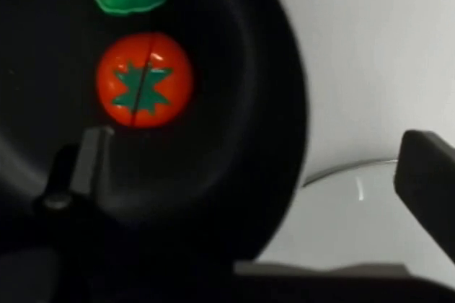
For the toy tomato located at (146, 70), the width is 5.7 cm.
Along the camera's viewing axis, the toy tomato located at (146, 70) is 30.4 cm out.
